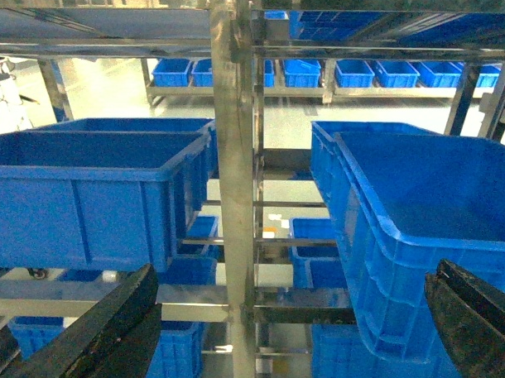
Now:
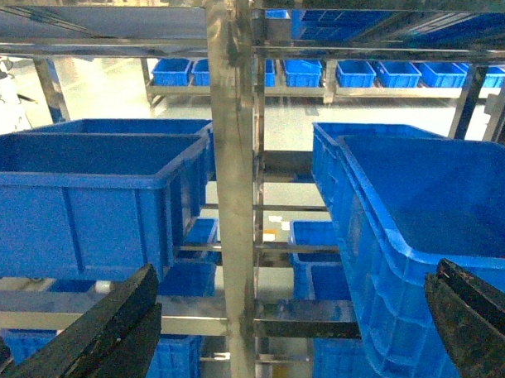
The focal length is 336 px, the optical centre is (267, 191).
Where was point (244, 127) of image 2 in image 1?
[245, 120]
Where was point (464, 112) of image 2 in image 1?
[458, 111]
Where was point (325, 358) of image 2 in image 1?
[324, 348]
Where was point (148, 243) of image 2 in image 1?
[153, 234]
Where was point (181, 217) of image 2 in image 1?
[184, 210]
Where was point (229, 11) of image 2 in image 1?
[230, 12]
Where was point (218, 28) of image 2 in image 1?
[220, 28]
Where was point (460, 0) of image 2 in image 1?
[443, 1]
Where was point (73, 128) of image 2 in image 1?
[76, 127]
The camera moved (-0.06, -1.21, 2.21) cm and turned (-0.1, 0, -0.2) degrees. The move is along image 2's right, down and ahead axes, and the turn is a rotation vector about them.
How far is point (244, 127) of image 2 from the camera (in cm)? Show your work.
Match in image 1: (245, 120)
Lens distortion: small
Corrected for the turn = (245, 120) rotated by (0.1, 0, 0.2) degrees = (245, 119)
Parallax in y = 119 − 127 = -8 px, too small to triangulate
Depth by eye ≈ 31.6 cm
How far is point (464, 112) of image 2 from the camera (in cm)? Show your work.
Match in image 1: (458, 111)
Lens distortion: small
Corrected for the turn = (458, 111) rotated by (0.1, 0, 0.2) degrees = (458, 111)
Parallax in x = 458 − 464 = -6 px, too small to triangulate
Depth by eye ≈ 103.3 cm
